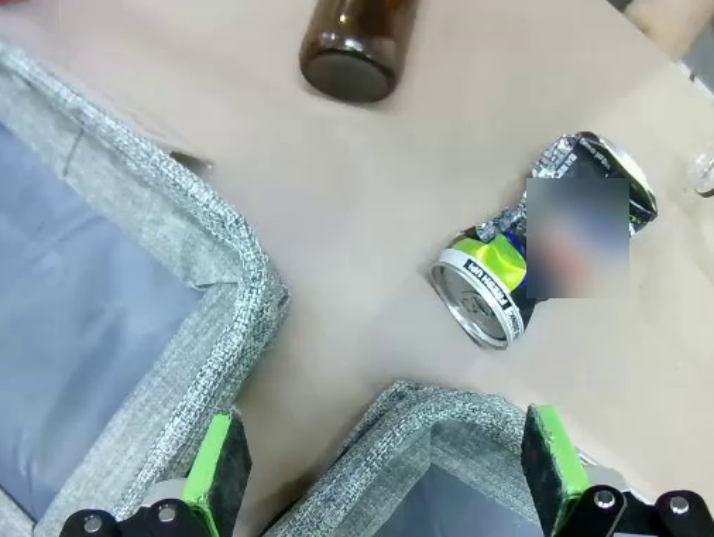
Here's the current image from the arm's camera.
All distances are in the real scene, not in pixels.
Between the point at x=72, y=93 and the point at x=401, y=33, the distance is 171 mm.
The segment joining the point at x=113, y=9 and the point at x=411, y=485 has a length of 334 mm.
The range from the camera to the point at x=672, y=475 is 268 mm.
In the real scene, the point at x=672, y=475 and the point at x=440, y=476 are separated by 168 mm, point to point.
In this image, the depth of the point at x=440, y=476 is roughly 242 mm.
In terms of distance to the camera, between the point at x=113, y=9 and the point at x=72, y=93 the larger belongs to the point at x=113, y=9.
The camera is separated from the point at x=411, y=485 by 238 mm.
